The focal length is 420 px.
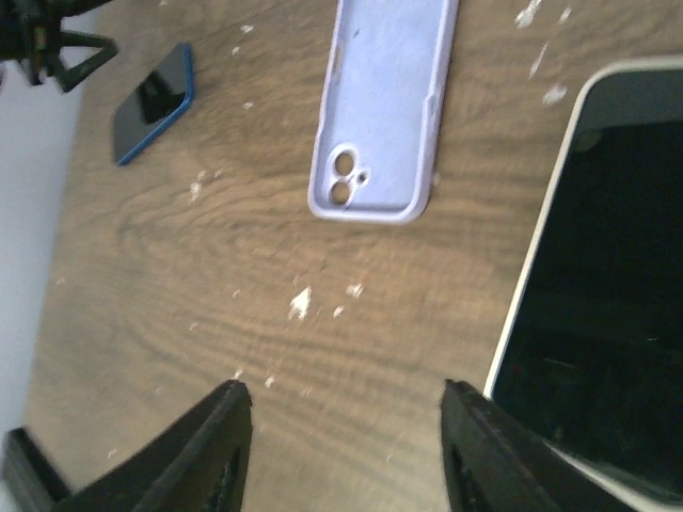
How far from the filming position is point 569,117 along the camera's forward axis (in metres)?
0.175

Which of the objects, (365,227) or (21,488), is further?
(21,488)

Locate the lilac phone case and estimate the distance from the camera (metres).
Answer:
(384, 107), 0.233 metres

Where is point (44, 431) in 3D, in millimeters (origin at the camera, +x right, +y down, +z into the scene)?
(-373, 222, 520)

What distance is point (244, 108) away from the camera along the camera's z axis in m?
0.327

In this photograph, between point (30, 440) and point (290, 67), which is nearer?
point (290, 67)

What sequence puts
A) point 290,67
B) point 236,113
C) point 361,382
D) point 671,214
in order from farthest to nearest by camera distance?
point 236,113, point 290,67, point 361,382, point 671,214

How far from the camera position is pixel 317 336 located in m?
0.251

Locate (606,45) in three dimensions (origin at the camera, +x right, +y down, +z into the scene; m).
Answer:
(0.110, -0.087, 0.169)

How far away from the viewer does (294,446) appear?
25.2 centimetres

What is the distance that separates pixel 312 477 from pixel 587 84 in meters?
0.240

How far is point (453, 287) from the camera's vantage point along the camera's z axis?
0.655 ft

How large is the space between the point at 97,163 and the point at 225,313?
336 mm

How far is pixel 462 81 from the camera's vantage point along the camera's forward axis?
0.209 metres

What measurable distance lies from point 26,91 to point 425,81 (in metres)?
0.636

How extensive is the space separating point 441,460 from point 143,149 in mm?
444

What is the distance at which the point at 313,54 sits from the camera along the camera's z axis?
0.931 ft

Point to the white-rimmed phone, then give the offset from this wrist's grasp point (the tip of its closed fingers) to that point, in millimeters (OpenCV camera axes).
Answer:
(598, 299), offset (93, -19, 56)

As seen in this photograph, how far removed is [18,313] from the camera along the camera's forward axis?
61.2 centimetres
